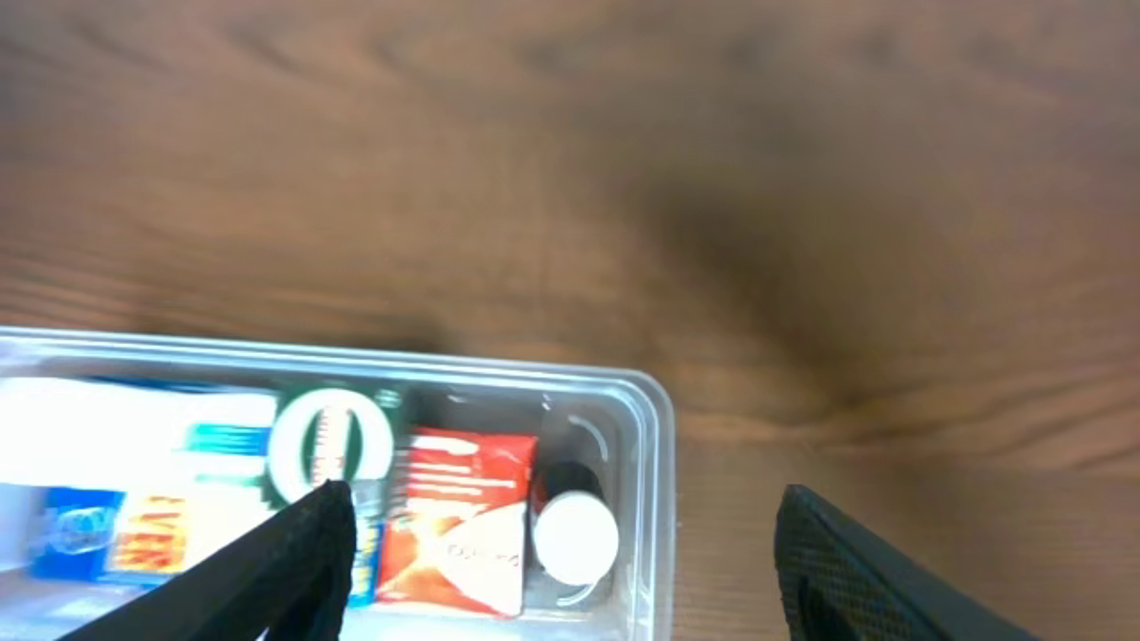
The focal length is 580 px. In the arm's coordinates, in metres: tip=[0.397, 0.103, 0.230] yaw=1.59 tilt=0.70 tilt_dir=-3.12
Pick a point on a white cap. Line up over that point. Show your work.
White cap: at (576, 526)
Going straight down, the gripper lands at: (567, 501)
Gap right in the picture ≈ 0.003 m
Gap up in the picture ≈ -0.008 m
Picture right, in the arm's axes = (cos(yaw), sin(yaw)) = (cos(1.59), sin(1.59)) = (-0.019, 1.000)
Picture up, in the arm's axes = (-sin(yaw), cos(yaw)) = (-1.000, -0.019)
Move = gap right · picture right + gap up · picture up = 0.003 · (-0.019, 1.000) + (-0.008) · (-1.000, -0.019) = (0.008, 0.003) m
Goal = tip + move = (0.397, 0.103) + (0.008, 0.003) = (0.405, 0.106) m
Length of the move = √(0.008² + 0.003²) = 0.009 m
Already lined up (within 0.02 m)? 0.009 < 0.02, so yes
